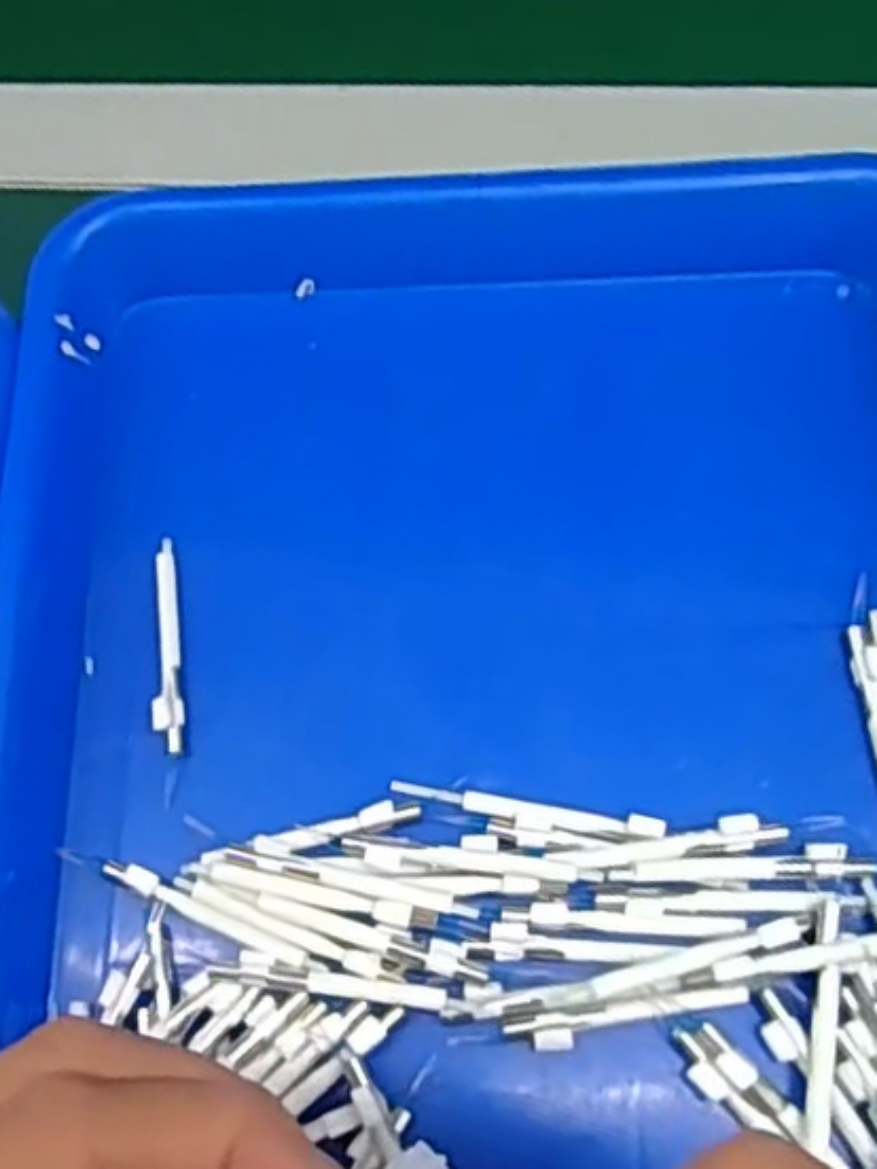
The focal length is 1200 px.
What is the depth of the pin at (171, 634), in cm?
31.6
